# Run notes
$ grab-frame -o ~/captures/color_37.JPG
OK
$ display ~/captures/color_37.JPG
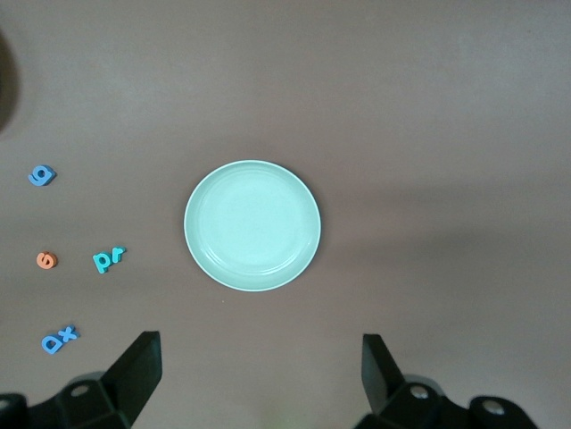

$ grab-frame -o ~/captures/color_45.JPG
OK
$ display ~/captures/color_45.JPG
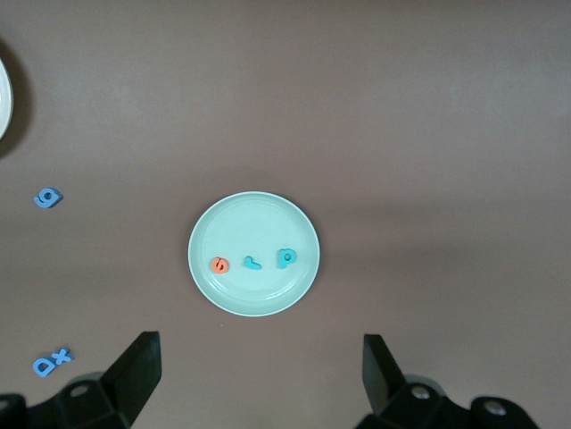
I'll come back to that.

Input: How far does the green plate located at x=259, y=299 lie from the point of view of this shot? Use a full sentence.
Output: The green plate located at x=259, y=299 has a depth from the camera of 55.5 centimeters.
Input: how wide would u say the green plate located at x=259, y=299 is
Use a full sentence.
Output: The estimated width of the green plate located at x=259, y=299 is 19.9 centimeters.
